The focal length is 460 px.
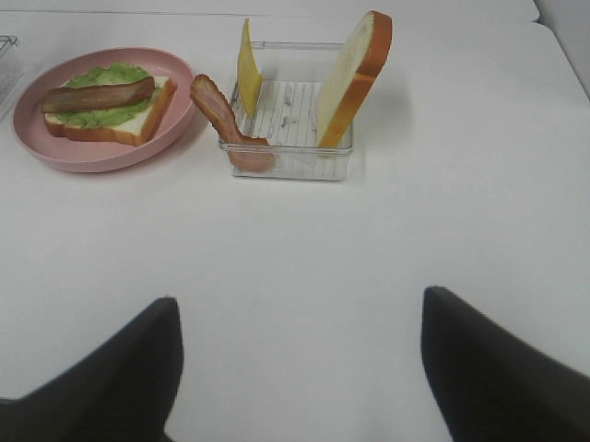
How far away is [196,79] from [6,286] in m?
0.251

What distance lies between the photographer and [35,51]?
651 millimetres

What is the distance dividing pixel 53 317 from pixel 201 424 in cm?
16.0

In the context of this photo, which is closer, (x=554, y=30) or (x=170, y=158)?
(x=170, y=158)

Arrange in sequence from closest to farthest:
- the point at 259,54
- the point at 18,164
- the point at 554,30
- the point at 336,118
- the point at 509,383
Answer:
1. the point at 509,383
2. the point at 336,118
3. the point at 18,164
4. the point at 259,54
5. the point at 554,30

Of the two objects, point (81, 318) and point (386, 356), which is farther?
point (81, 318)

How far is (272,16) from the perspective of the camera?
695mm

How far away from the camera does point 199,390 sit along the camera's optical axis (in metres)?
0.347

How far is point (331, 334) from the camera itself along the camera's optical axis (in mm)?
371

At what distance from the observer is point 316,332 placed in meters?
0.373

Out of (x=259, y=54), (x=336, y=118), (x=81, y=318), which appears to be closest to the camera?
(x=81, y=318)

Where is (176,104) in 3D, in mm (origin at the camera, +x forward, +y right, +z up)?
(556, -143, 120)

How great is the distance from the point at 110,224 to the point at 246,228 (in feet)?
0.438

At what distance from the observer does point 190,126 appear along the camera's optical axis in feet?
1.775

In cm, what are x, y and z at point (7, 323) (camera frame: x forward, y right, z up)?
(38.8, -23.9, -10.0)

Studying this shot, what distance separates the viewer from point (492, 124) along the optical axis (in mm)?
527

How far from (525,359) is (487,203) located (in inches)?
15.79

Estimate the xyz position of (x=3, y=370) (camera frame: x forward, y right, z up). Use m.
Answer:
(0.362, -0.227, -0.130)

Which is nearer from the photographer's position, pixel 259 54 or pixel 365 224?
pixel 365 224

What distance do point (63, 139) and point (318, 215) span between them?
0.999ft

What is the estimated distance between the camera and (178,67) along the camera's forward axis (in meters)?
0.575

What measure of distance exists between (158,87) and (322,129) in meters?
0.210

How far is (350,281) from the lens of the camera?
40.2cm
